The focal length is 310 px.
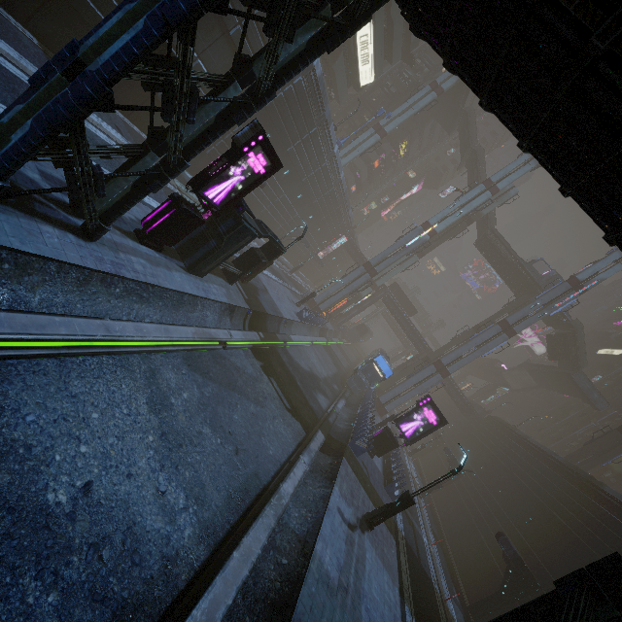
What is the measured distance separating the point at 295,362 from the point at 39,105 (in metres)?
20.5

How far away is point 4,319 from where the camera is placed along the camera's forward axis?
19.5 ft

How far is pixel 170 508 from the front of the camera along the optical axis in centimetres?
748

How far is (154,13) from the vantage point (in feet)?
19.0

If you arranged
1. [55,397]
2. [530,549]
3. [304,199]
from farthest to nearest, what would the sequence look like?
1. [304,199]
2. [530,549]
3. [55,397]

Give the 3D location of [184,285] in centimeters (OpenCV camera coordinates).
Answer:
(-522, -106, 1279)

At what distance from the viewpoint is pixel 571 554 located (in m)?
21.4

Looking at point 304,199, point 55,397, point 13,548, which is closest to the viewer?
point 13,548

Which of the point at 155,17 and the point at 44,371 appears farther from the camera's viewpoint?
the point at 44,371

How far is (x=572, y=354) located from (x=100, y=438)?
192 feet

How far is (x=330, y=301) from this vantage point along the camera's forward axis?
42094 mm

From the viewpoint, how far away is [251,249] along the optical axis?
18031 millimetres

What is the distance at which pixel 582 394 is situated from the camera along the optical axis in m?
46.1

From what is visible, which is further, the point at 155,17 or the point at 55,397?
the point at 55,397

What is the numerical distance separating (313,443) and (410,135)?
64585 mm

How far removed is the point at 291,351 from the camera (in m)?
25.5

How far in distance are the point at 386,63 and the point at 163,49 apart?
184ft

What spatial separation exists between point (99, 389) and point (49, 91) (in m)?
6.55

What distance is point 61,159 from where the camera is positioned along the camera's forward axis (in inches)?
305

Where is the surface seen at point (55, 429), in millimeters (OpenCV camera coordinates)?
(-5175, 2395, 6309)

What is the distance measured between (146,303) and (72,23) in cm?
1546

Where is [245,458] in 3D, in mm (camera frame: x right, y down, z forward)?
(-2386, 5356, 11312)

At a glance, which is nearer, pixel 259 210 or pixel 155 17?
pixel 155 17
